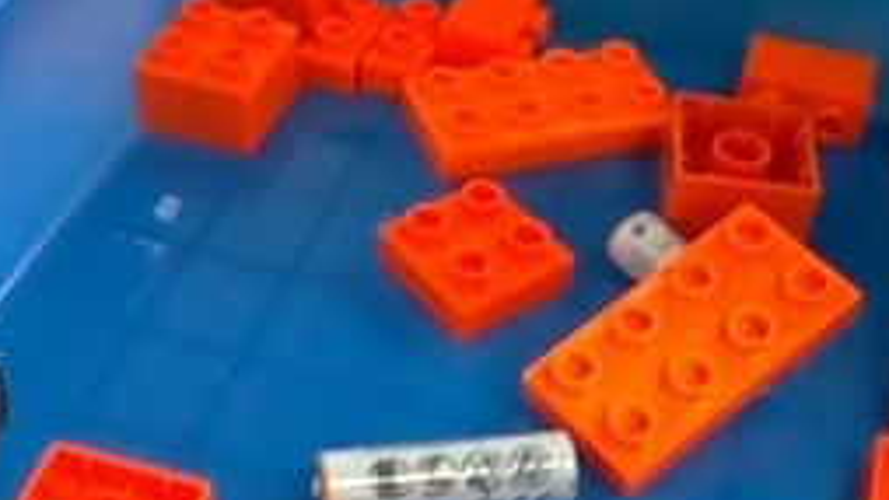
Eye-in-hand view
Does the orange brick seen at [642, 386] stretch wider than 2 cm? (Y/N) Y.
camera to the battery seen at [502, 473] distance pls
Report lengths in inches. Somewhere near 9.5 in.
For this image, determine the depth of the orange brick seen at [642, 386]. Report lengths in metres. The camera is 0.256 m from the orange brick seen at [642, 386].
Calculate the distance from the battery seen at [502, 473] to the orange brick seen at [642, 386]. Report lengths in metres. Somewhere around 0.035 m.
